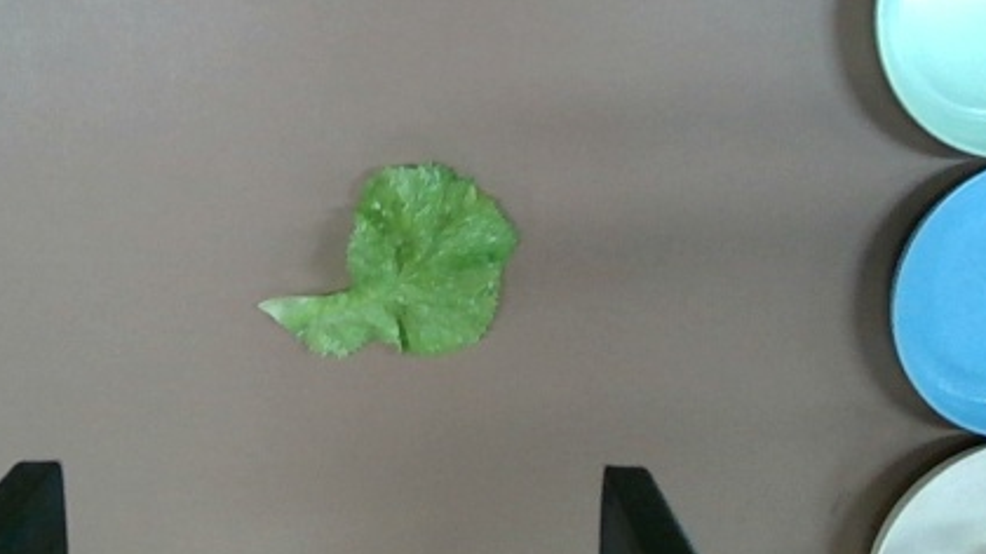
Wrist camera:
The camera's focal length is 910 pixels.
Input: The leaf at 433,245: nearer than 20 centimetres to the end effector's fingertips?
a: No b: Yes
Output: a
